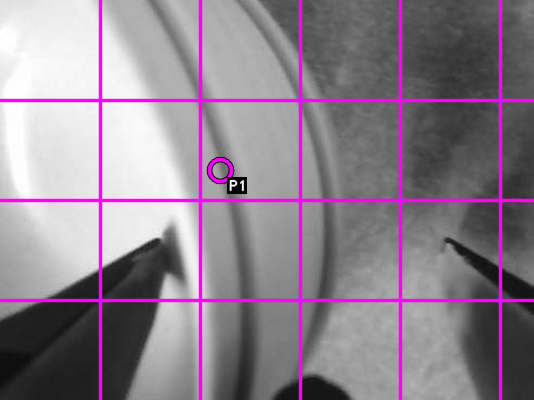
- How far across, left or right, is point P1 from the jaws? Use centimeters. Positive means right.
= -1.2
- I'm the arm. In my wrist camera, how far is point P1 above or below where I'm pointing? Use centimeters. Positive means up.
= 4.5
